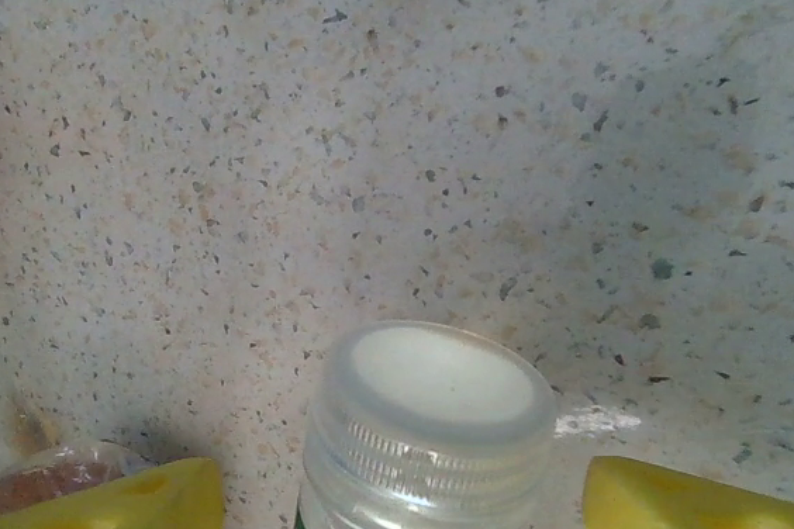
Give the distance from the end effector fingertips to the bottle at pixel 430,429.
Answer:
2.1 centimeters.
